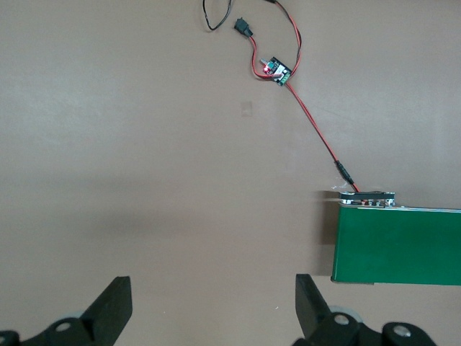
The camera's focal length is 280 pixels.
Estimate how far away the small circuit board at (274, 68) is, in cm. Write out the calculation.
Actual span ≈ 6.3 cm
Endpoints: (262, 59), (287, 79)
Span in the image = sqrt((287 - 262)^2 + (79 - 59)^2) = 32 px
Distance from the camera = focal length * actual span / span in the image = 280 * 6.3 / 32 = 55.1 cm
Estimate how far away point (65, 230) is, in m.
0.584
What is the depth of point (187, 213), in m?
0.588
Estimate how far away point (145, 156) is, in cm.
57.0
